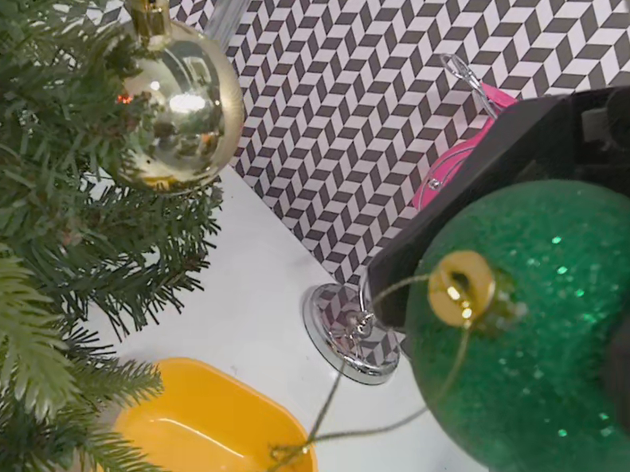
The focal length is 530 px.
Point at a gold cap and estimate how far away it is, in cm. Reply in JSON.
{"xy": [462, 286], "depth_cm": 9.6}
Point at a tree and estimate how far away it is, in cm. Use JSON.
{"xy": [7, 278], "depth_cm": 13.7}
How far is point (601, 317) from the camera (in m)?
0.087
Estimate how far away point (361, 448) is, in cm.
59.3
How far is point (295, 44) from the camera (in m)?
0.821
